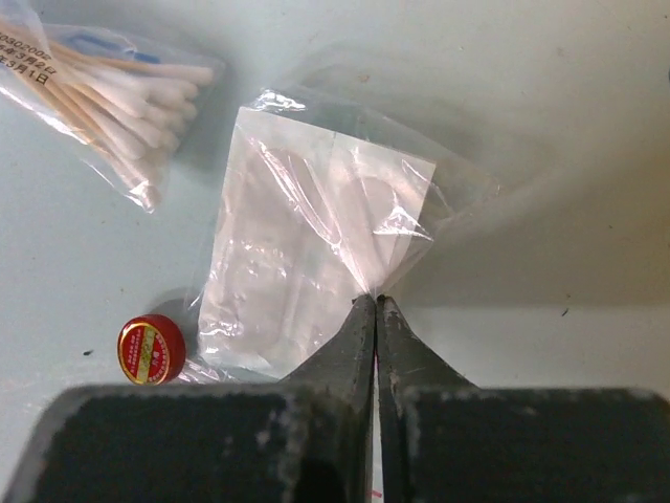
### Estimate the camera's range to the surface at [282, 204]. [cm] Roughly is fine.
~15 cm

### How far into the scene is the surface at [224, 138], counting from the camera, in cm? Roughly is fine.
~16 cm

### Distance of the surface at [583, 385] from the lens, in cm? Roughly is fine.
~15 cm

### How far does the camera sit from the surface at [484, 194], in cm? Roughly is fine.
~14 cm

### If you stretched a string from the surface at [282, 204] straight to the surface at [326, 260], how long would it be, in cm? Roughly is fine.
~2 cm

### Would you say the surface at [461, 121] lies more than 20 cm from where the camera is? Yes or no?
no

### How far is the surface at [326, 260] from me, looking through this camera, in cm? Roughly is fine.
~15 cm

